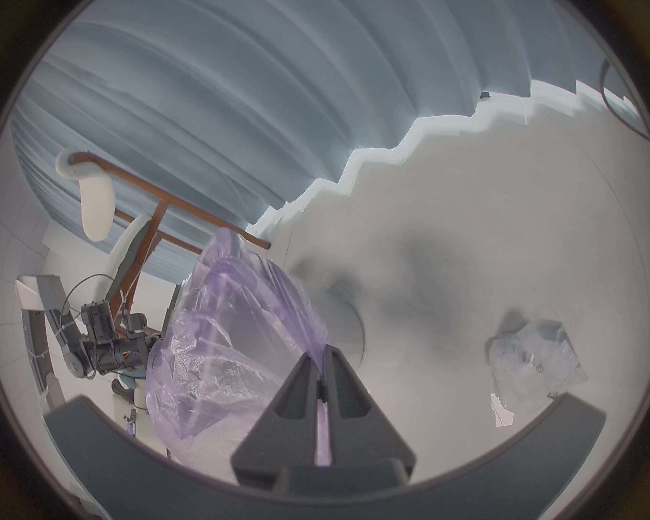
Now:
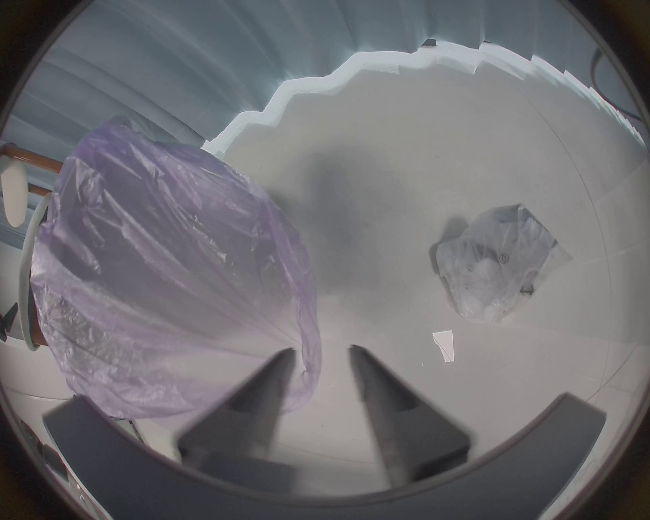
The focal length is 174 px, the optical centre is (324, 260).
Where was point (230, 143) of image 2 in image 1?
[308, 202]
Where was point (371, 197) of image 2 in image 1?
[439, 287]
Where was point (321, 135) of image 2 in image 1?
[393, 215]
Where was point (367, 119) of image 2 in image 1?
[435, 200]
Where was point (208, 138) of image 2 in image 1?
[288, 200]
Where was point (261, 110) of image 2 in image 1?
[336, 181]
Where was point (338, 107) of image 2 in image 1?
[407, 184]
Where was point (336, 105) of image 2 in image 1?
[406, 181]
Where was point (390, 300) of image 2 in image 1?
[443, 384]
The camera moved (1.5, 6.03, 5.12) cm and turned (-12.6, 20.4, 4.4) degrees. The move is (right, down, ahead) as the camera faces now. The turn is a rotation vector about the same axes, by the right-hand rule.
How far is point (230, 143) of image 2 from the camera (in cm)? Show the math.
Match in image 1: (308, 202)
Lens distortion: too large to triangulate
Depth ≈ 41.7 cm
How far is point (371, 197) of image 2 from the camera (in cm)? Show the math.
Match in image 1: (439, 287)
Lens distortion: too large to triangulate
Depth ≈ 22.6 cm
